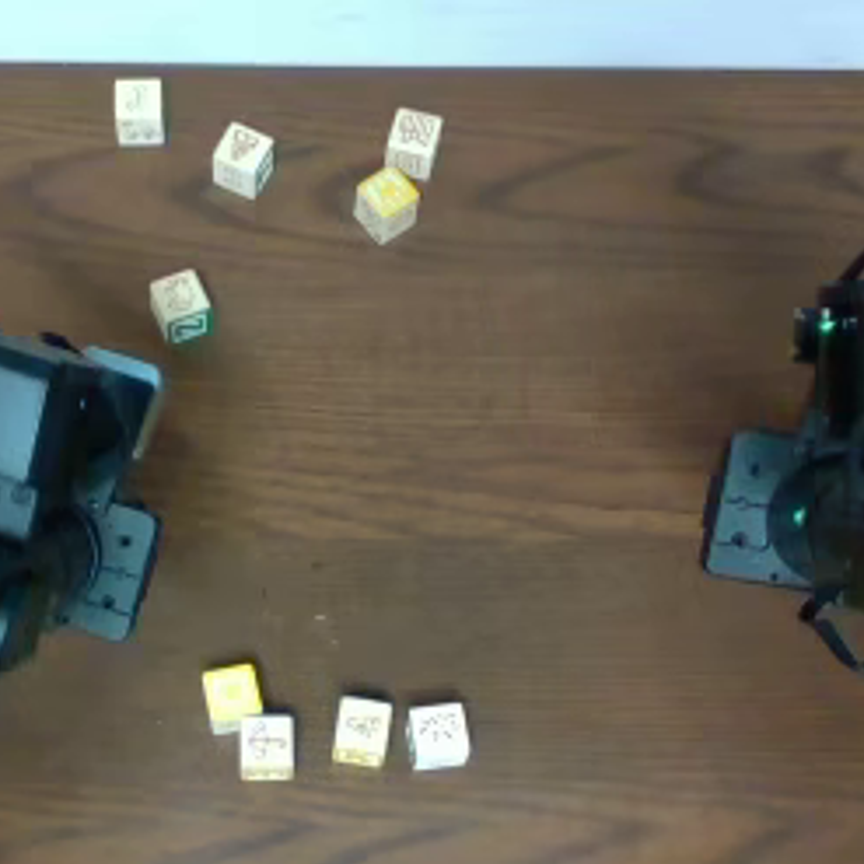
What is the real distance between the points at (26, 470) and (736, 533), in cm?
31.1
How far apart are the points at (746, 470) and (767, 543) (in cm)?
3.4
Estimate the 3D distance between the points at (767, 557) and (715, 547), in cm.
2.4
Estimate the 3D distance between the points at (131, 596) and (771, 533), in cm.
29.2
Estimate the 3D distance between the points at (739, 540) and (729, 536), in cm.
0.5
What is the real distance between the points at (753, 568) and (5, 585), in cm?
33.1
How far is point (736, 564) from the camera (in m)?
0.70
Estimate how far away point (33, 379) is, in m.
0.62
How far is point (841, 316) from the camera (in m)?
0.60
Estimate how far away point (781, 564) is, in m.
0.70
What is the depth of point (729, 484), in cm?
69.9
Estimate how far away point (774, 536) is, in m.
0.70
